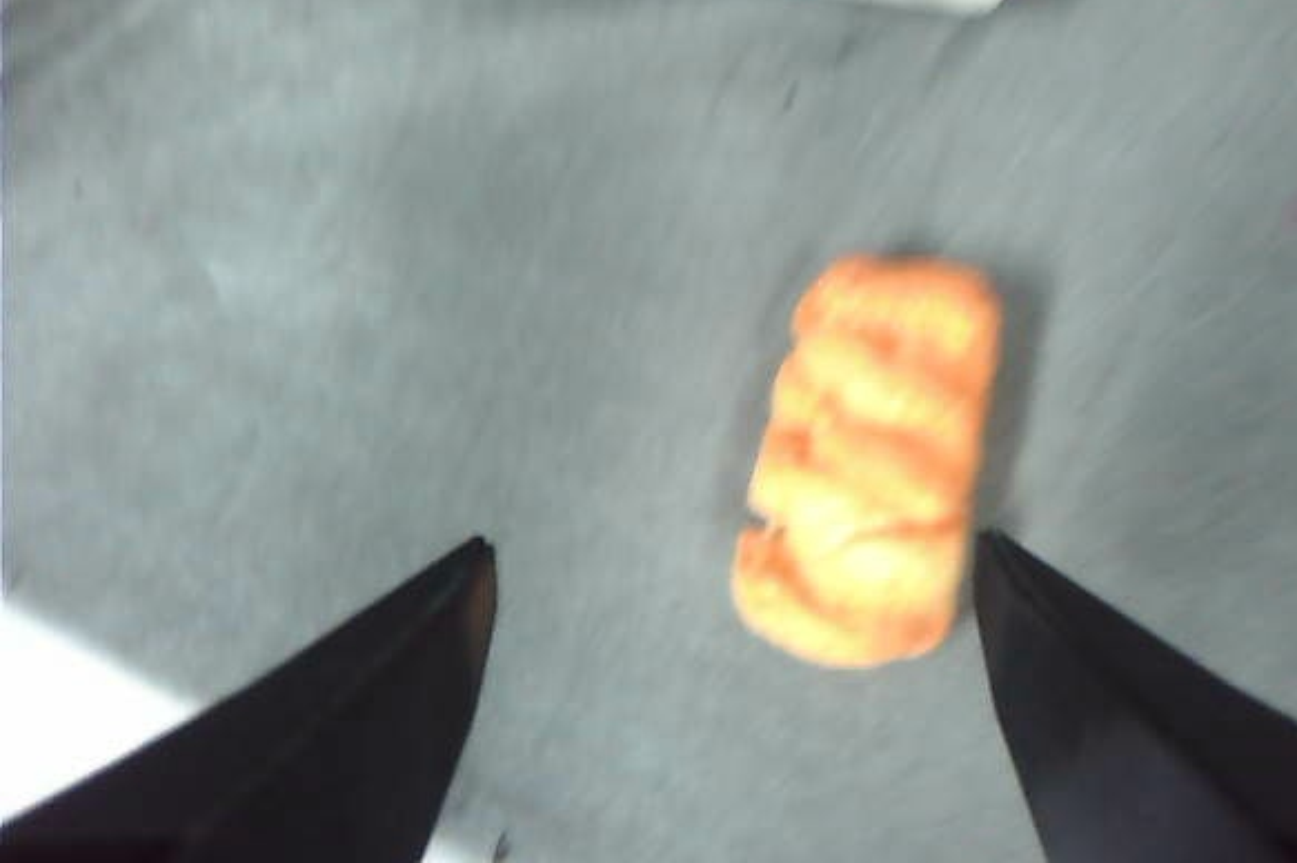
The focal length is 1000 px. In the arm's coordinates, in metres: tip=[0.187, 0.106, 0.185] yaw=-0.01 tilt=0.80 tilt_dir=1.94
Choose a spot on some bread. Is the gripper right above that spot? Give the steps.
Bread: at (873, 459)
Where the gripper would land: (931, 638)
Gap right in the image ~ -0.009 m
Gap up in the image ~ 0.041 m
Image right, in the arm's axes = (cos(yaw), sin(yaw)) = (cos(-0.01), sin(-0.01)) = (1.000, -0.010)
Image up, in the arm's axes = (-sin(yaw), cos(yaw)) = (0.010, 1.000)
Move = gap right * image right + gap up * image up = -0.009 * (1.000, -0.010) + 0.041 * (0.010, 1.000) = (-0.009, 0.041) m
Goal = tip + move = (0.187, 0.106) + (-0.009, 0.041) = (0.178, 0.147) m
Length of the move = sqrt((-0.009)**2 + 0.041**2) = 0.042 m
Lined up (within 0.02 m)? 0.042 >= 0.02, so no
